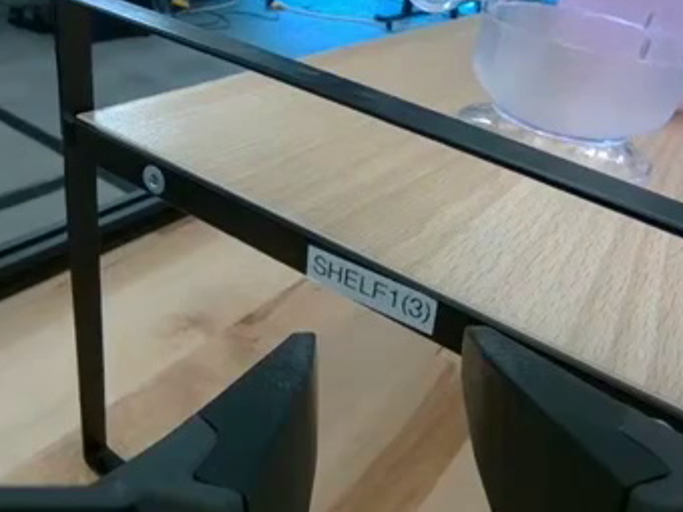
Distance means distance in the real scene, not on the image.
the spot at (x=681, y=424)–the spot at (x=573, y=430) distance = 60 mm
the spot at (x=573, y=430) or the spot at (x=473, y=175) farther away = the spot at (x=473, y=175)
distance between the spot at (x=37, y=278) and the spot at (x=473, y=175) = 258 mm
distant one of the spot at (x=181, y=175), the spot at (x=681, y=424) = the spot at (x=181, y=175)
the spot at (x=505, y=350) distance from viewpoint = 97 mm
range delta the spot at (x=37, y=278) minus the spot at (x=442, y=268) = 199 mm
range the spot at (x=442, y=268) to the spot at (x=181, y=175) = 70 mm
